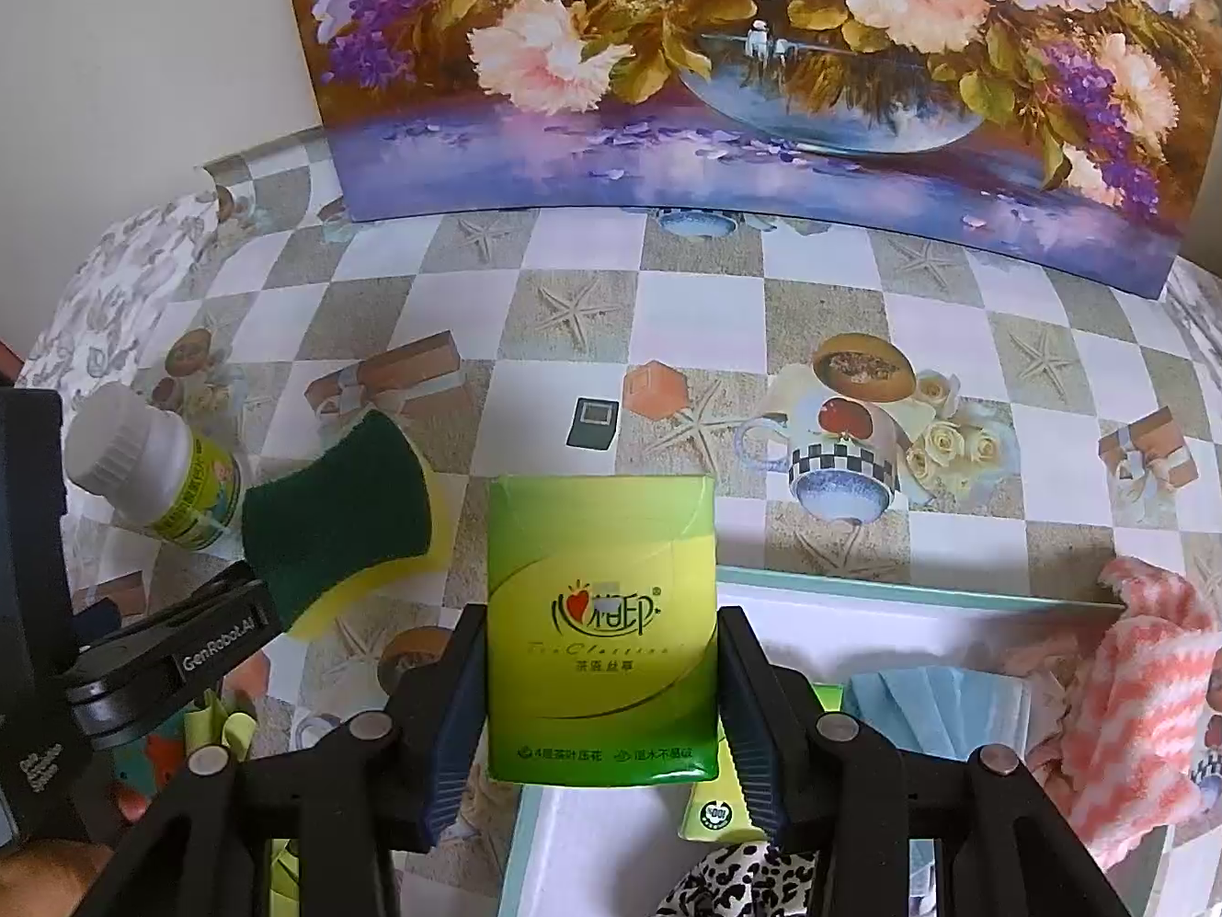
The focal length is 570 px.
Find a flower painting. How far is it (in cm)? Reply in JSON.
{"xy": [686, 43], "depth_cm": 22.8}
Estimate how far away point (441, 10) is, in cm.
22.5
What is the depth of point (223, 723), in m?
0.20
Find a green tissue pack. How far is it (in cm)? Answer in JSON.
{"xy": [599, 633], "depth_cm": 10.3}
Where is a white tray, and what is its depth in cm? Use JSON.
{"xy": [594, 857], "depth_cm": 18.3}
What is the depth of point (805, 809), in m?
0.06
